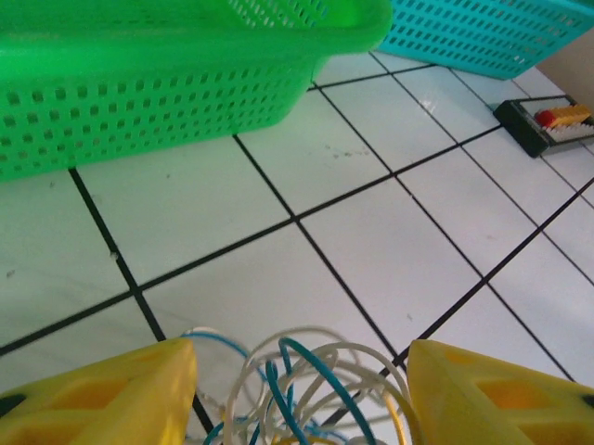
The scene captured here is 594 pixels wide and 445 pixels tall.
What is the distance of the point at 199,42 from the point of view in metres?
0.131

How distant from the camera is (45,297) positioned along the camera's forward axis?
0.521 feet

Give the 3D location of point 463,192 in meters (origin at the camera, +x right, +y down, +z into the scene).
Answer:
(0.139, -0.027, 0.301)

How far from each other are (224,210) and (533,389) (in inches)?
6.82

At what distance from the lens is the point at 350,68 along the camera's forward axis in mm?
345

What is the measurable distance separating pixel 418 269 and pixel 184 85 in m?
0.176

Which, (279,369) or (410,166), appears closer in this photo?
(279,369)

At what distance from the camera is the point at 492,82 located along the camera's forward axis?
1.437 ft

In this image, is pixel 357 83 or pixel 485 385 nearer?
pixel 485 385

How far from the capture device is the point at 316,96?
0.303m

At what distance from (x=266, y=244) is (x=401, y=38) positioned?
273mm

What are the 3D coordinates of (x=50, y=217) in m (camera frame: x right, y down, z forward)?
(-0.120, -0.004, 0.178)

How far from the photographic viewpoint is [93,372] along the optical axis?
7.3 centimetres

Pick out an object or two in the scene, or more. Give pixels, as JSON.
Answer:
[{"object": "cables", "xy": [283, 345]}]

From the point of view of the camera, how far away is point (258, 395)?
167mm

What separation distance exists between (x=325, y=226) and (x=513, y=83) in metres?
0.386

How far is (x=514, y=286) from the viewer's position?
0.856ft

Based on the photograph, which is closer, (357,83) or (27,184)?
(27,184)
